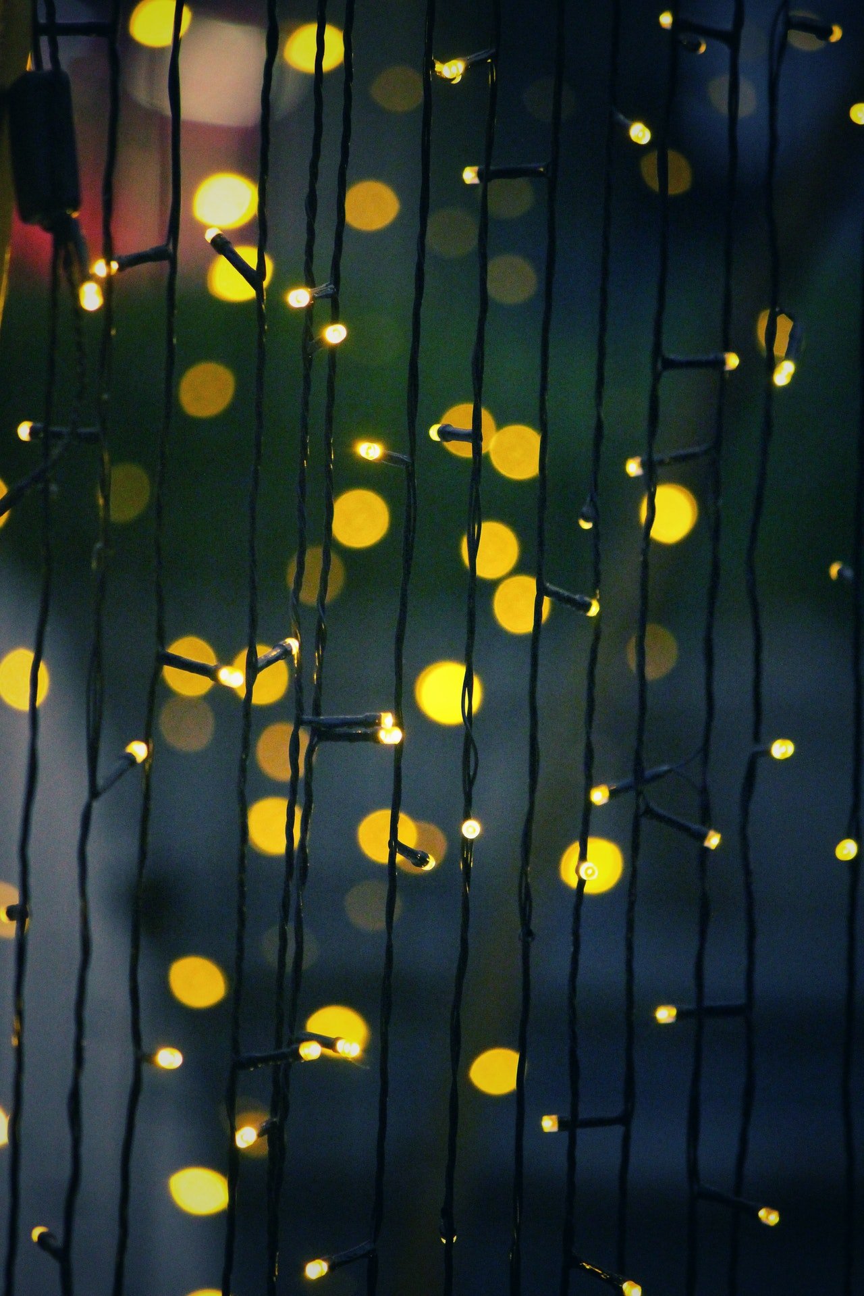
<question>Distance of the black wire at (x=757, y=617) from the lens (millimetres)? Return JSON.</question>
<answer>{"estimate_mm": 510}</answer>
